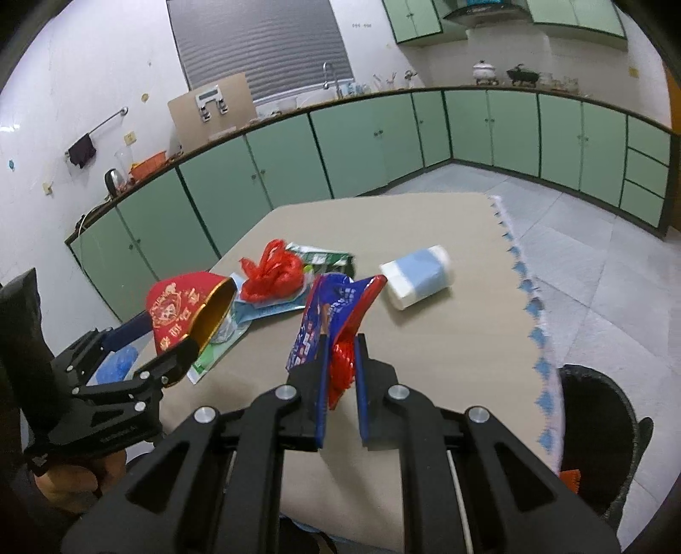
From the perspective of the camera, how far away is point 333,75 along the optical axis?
1.744 metres

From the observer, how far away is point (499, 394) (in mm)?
180

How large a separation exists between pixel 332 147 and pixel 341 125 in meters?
0.165

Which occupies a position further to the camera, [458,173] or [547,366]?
[458,173]

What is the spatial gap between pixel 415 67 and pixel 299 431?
312.4 centimetres

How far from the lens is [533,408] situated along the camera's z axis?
15.7 centimetres

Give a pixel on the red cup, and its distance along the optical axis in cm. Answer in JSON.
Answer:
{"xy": [178, 307], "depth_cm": 17.1}

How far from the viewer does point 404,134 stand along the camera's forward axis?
5.870 feet

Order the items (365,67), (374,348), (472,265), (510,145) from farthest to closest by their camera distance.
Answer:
1. (365,67)
2. (510,145)
3. (472,265)
4. (374,348)

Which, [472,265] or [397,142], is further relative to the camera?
[397,142]

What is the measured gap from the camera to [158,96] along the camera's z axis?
1167 mm

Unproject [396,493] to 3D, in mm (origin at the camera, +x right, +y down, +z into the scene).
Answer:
(40, 163, 145)

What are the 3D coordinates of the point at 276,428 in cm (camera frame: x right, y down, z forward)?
(-1.9, 4.3, 6.4)

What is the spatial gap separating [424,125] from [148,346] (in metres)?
2.299

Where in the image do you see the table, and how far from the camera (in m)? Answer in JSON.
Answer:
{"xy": [447, 341], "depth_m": 0.242}

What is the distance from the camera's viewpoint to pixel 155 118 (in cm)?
124.6

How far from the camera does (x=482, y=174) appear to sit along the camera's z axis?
6.013 ft

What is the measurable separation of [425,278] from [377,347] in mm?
89

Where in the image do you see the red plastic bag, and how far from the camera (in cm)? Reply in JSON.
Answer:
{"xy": [272, 277], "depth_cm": 30.2}

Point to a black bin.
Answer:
(604,431)

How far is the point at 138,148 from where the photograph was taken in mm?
1272
